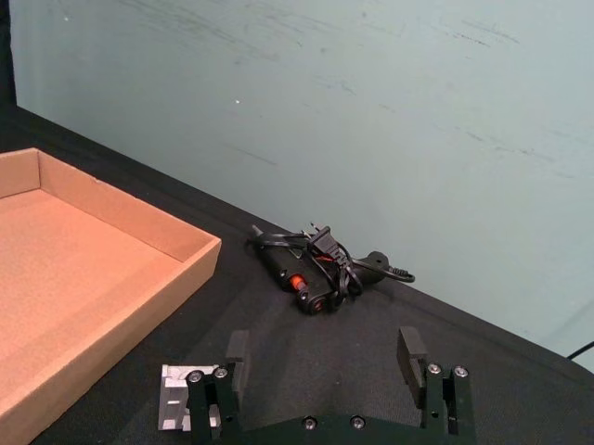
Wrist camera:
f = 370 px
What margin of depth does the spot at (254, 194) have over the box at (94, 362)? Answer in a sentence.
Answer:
The distance from the camera to the spot at (254, 194) minus the distance to the box at (94, 362) comes out to 57.2 cm.
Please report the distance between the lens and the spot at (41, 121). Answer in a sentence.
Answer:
Along the camera's viewing axis, the spot at (41, 121) is 47.0 cm out.
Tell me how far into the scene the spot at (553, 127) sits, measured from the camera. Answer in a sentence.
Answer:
The spot at (553, 127) lies at roughly 56.1 cm from the camera.
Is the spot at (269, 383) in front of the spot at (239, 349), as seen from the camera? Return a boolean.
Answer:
False
